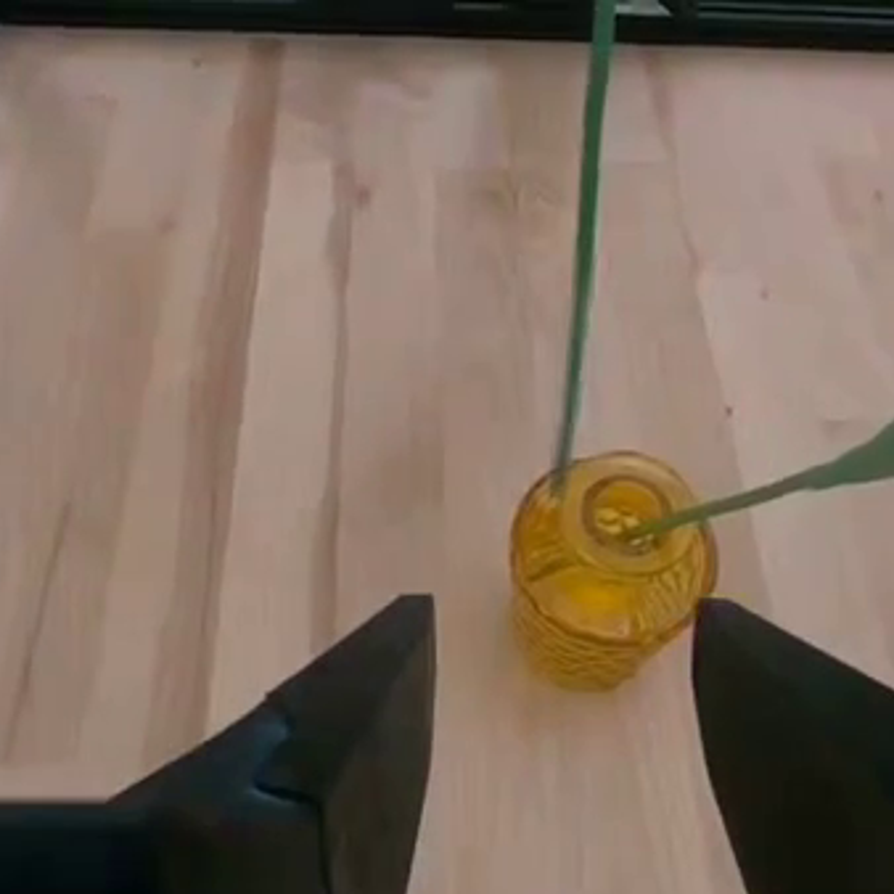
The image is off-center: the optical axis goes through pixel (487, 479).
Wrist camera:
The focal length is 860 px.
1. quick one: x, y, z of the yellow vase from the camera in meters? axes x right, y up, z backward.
(0.037, -0.036, -0.276)
